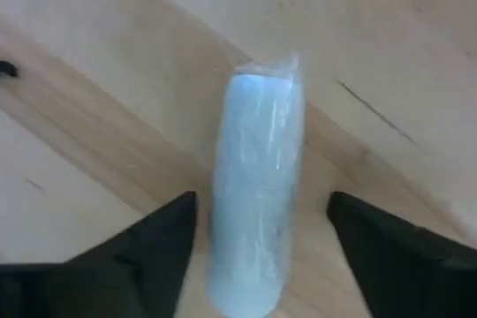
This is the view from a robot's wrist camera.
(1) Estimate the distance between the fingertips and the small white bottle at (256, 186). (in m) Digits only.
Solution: 0.025
